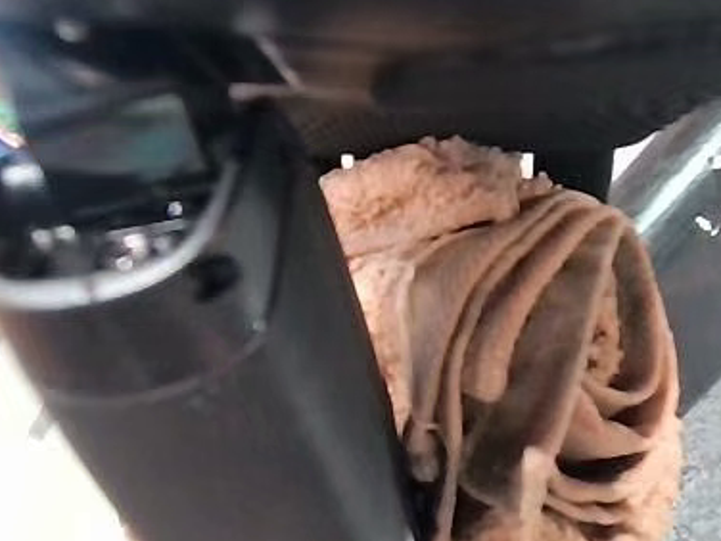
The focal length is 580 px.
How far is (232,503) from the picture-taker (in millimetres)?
71

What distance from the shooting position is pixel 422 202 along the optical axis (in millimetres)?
84

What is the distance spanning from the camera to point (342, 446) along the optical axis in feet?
0.236

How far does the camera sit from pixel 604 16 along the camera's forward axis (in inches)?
1.97

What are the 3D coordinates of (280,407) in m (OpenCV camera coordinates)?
(-0.009, 0.016, 0.067)

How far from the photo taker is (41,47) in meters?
0.055

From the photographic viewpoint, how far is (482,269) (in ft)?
0.261

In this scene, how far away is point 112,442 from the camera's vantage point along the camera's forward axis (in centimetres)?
6.6

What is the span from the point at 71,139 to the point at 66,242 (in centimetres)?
1.0

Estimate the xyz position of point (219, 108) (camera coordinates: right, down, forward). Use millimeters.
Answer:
(-14, -16, 61)

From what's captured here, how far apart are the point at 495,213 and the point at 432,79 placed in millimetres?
29

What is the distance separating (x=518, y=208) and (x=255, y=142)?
40mm

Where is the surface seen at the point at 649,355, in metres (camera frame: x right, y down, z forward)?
(0.044, 0.013, 0.083)

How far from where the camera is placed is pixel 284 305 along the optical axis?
0.214ft

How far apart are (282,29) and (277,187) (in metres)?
0.016

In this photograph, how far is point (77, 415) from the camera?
6.4 centimetres
